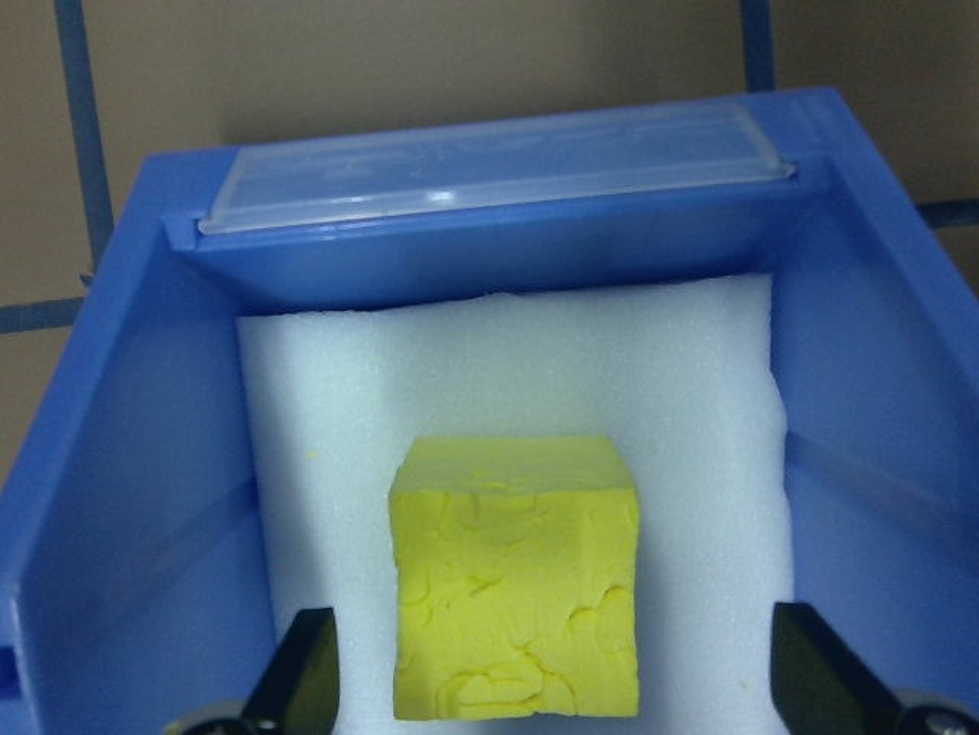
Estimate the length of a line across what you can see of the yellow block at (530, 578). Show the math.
Actual span ~ 5.7 cm
Edge pixels: (396, 578), (634, 578)
Apparent span = 634 - 396 = 238 px
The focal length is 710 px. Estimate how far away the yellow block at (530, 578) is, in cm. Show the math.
Distance from the camera = focal length * actual span / apparent span = 710 * 5.7 / 238 = 17.0 cm
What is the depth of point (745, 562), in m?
0.228
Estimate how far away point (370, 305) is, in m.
0.231
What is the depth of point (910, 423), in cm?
15.8
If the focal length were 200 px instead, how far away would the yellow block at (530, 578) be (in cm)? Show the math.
Distance from the camera = focal length * actual span / apparent span = 200 * 5.7 / 238 = 4.8 cm
